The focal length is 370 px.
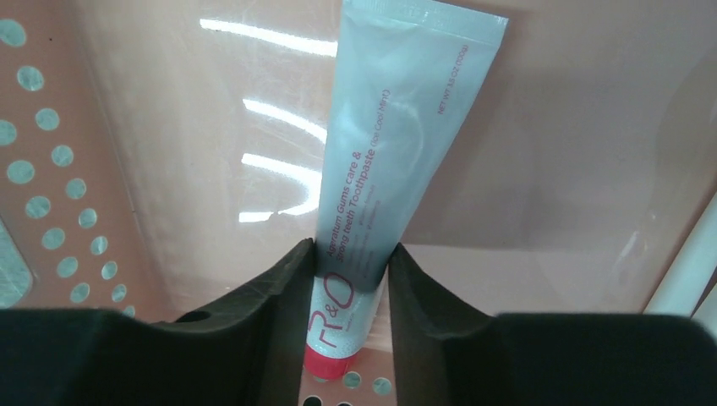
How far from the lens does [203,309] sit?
78mm

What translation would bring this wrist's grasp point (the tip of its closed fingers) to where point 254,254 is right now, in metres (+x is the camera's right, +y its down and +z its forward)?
(-0.048, 0.007, 0.028)

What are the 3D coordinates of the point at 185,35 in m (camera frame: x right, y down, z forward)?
(-0.065, -0.060, 0.132)

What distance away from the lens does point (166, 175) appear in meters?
0.17

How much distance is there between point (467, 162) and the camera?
0.13 metres

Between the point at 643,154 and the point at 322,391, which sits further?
the point at 322,391

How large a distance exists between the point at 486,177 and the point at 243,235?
0.11 metres

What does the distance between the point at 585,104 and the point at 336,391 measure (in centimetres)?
15.7

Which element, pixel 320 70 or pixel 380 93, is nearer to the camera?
pixel 380 93

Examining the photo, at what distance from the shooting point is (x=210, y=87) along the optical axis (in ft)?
0.46

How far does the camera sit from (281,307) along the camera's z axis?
84 mm

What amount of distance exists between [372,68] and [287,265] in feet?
0.20

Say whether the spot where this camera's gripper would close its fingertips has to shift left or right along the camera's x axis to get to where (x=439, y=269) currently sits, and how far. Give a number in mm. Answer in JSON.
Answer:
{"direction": "right", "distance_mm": 38}

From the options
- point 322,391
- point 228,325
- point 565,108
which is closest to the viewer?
point 228,325

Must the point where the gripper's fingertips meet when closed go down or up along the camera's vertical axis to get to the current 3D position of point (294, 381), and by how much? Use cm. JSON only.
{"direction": "down", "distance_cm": 3.0}

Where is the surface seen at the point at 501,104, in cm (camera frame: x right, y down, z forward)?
(4.6, -3.2, 12.2)

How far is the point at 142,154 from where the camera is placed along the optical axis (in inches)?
6.37

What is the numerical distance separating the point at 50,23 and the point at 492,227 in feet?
0.59

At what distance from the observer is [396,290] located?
102mm

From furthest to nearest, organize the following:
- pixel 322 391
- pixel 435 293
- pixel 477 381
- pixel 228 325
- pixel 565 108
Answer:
pixel 322 391 > pixel 565 108 > pixel 435 293 > pixel 228 325 > pixel 477 381

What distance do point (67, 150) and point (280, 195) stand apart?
0.279 ft

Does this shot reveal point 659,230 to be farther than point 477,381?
Yes

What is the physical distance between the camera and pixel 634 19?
104 mm

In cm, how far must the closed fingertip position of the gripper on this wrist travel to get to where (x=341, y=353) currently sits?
4.7

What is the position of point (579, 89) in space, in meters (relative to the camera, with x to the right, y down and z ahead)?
(0.068, -0.035, 0.115)

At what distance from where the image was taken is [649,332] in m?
0.03

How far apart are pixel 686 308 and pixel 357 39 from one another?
151mm
